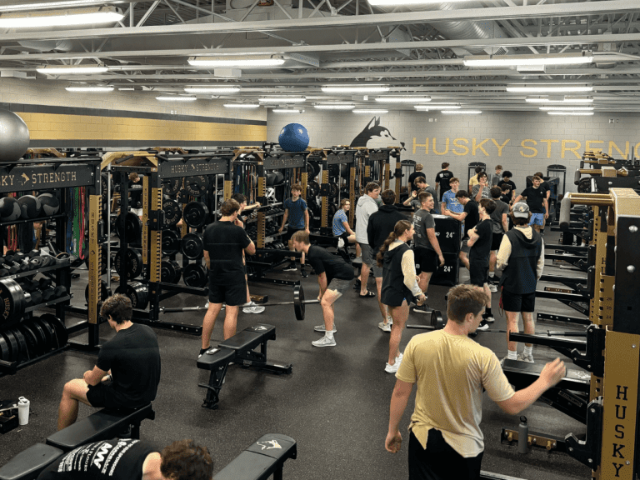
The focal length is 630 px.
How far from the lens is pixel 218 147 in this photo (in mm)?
20517

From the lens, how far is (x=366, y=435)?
4.60 metres

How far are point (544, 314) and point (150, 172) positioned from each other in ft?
16.3

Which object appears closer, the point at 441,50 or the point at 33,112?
the point at 441,50

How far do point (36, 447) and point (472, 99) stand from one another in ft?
43.5

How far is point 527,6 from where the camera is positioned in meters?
5.19

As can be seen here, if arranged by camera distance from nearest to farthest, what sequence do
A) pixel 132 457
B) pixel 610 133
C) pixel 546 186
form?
pixel 132 457 → pixel 546 186 → pixel 610 133

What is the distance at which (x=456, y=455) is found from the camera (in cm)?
278

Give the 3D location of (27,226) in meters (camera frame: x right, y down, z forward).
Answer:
(-3.20, -0.15, 6.76)

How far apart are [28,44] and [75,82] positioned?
5299 millimetres

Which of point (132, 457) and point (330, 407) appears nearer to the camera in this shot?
point (132, 457)

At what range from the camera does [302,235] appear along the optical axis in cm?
620

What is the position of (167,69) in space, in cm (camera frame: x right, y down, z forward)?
(-260, -290, 1066)

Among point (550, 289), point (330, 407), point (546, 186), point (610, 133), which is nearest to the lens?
point (330, 407)

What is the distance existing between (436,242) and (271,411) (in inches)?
134

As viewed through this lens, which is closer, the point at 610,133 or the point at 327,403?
the point at 327,403

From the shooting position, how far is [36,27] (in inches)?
297

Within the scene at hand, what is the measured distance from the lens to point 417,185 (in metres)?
11.1

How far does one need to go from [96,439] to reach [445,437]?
198 centimetres

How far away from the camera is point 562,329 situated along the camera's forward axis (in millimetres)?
7460

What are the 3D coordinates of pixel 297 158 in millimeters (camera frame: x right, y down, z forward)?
(-401, -1406, 10981)

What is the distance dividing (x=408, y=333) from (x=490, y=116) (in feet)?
46.1

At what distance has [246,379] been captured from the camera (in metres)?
5.59
